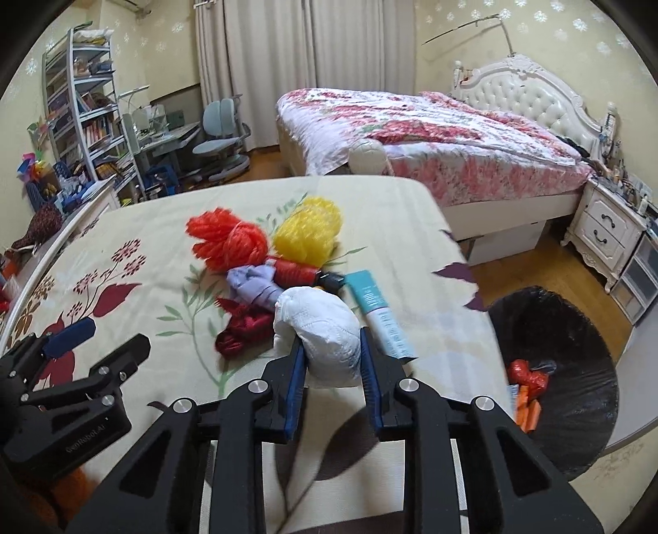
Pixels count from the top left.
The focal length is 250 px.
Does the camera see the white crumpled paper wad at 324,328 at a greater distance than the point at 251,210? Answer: no
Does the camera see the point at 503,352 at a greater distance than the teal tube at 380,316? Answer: yes
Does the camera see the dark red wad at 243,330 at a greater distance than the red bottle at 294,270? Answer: no
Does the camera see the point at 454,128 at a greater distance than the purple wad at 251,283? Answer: yes
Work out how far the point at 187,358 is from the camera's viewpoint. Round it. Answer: 6 inches
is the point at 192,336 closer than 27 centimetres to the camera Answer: yes
